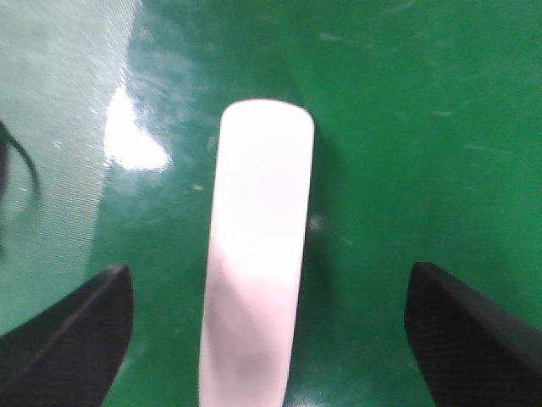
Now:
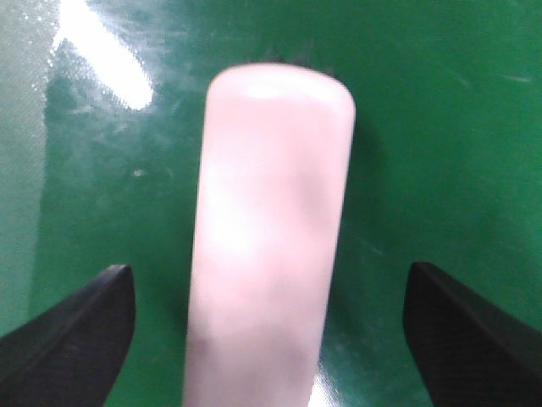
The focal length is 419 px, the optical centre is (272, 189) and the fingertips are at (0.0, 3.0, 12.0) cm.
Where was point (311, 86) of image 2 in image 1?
[285, 112]
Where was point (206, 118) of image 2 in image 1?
[219, 140]
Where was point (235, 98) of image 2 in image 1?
[238, 124]
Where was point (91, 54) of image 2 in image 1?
[141, 103]
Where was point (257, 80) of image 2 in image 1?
[251, 109]
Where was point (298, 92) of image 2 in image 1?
[277, 116]
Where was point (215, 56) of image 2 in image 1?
[226, 101]
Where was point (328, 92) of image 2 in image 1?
[296, 116]
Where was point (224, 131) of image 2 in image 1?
[231, 150]
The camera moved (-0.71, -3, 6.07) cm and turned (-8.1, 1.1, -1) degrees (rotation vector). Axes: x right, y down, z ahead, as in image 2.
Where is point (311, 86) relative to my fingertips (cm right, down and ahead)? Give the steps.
Same point in image 1: (285, 112)
Lens distortion: small
Without the rotation = (285, 112) rotated by (8.1, -1.1, 1) degrees = (279, 49)
Disparity in y = 49 − 86 = -37 px
Pixels from centre = 49 − 189 = -140 px
Depth = (focal length × move down − pixels from centre × move ahead) ÷ disparity = (419 × (-3) − (-140) × 6.07) ÷ (-37) = (-1257 − (-849.8)) ÷ (-37) = -407.2 ÷ (-37) = 11.0 cm
Right of the camera = (x − centre x) × depth ÷ focal length = (311 − 272) × 11.0 ÷ 419 = 1.0 cm
Down from the camera = (y − centre y) × depth ÷ focal length = (86 − 189) × 11.0 ÷ 419 = -2.7 cm
Offset = (right, down, depth) − fingertips = (1.0, -2.7, 11.0) − (0.0, 3.0, 12.0) = (1.0, -5.7, -1.0) cm
Would the fingertips close on that exact spot? no
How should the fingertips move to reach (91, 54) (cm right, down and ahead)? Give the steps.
Same point in image 1: (141, 103)
Lens distortion: small
Without the rotation = (141, 103) rotated by (8.1, -1.1, 1) degrees = (129, 36)
Disparity in x = 129 − 91 = 38 px
Pixels from centre = 129 − 272 = -143 px
Depth = (focal length × move right − pixels from centre × move ahead) ÷ disparity = (419 × (-0.71) − (-143) × 6.07) ÷ 38 = (-297.49 − (-868.01)) ÷ 38 = 570.52 ÷ 38 = 15.0 cm
Right of the camera = (x − centre x) × depth ÷ focal length = (91 − 272) × 15.0 ÷ 419 = -6.5 cm
Down from the camera = (y − centre y) × depth ÷ focal length = (54 − 189) × 15.0 ÷ 419 = -4.8 cm
Offset = (right, down, depth) − fingertips = (-6.5, -4.8, 15.0) − (0.0, 3.0, 12.0) = (-6.5, -7.8, 3.0) cm
Would the fingertips close on that exact spot? no
